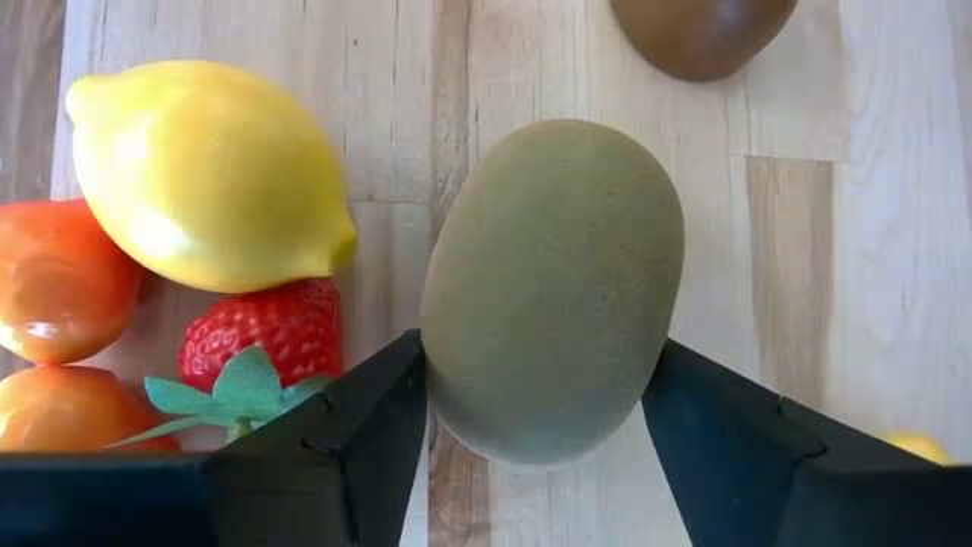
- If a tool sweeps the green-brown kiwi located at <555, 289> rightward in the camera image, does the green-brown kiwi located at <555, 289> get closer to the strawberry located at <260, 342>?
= no
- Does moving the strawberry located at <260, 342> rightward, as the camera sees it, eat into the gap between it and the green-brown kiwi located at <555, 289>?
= yes
